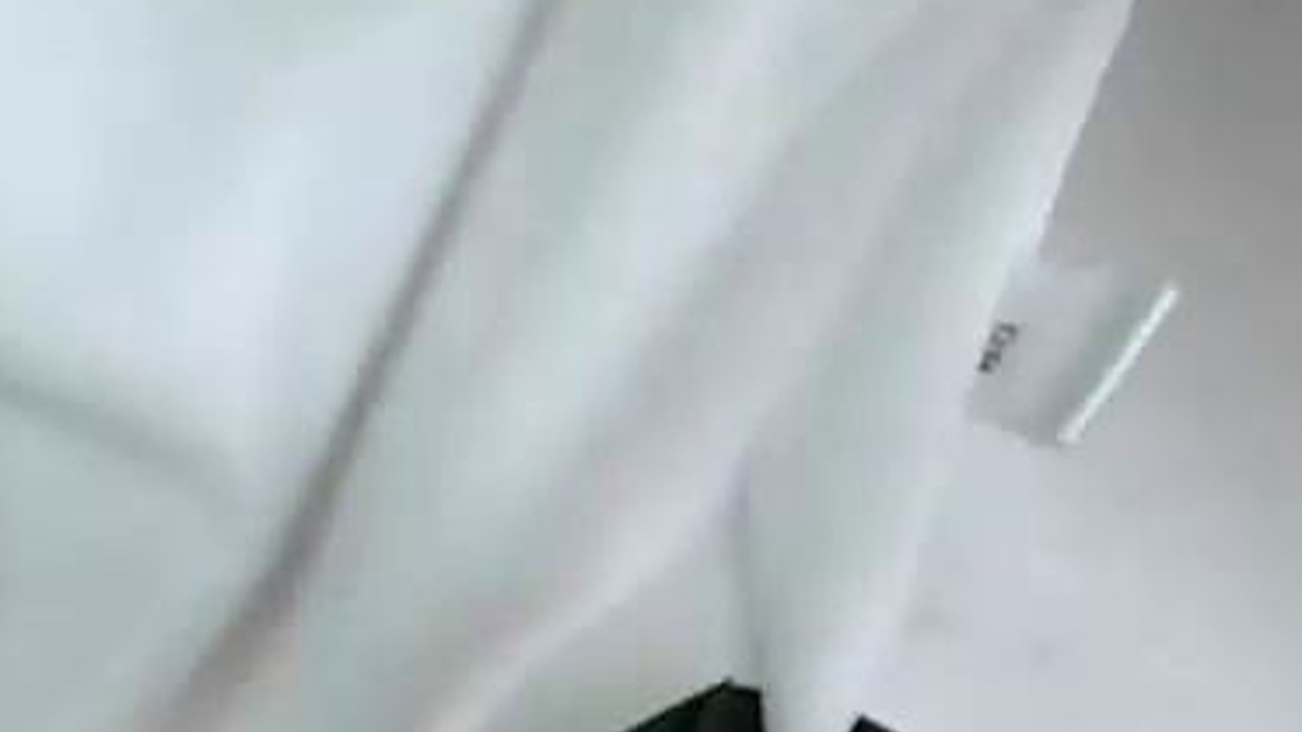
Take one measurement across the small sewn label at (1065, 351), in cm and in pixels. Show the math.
Physical span ≈ 2.2 cm
Endpoints: (1026, 440), (1103, 268)
Span in pixels = √((1103 - 1026)² + (440 - 268)²) = 188 px
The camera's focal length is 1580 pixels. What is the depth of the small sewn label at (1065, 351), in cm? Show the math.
Distance = focal length × physical span / span in pixels = 1580 × 2.2 / 188 = 18.5 cm
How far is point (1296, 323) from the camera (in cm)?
18.2
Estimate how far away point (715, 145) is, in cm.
15.2
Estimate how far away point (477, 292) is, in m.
0.159
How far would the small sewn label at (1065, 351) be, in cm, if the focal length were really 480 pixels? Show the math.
Distance = focal length × physical span / span in pixels = 480 × 2.2 / 188 = 5.6 cm
